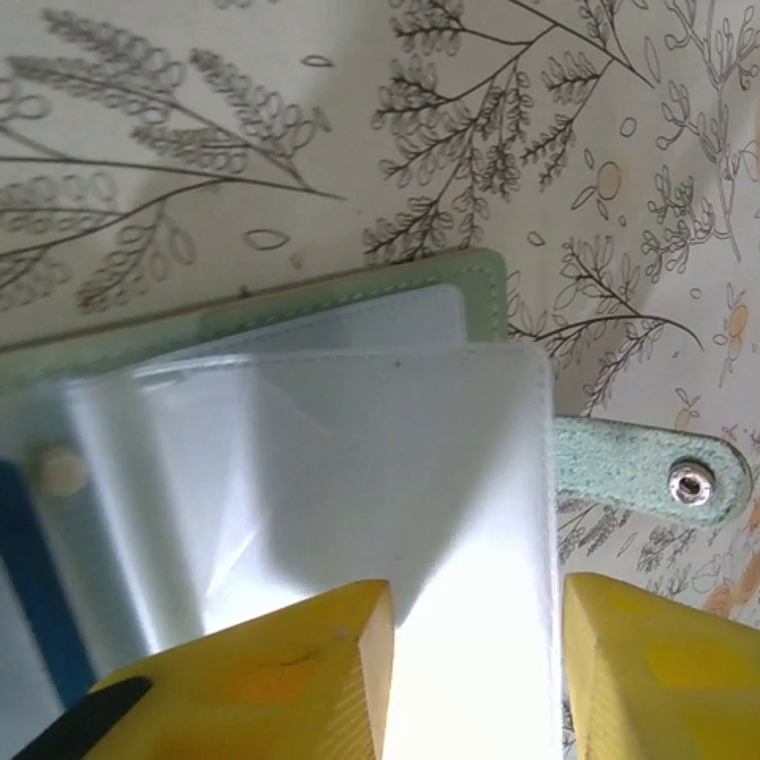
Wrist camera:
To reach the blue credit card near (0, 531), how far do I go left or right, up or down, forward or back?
Left: 5.6 cm, up: 2.6 cm, back: 1.4 cm
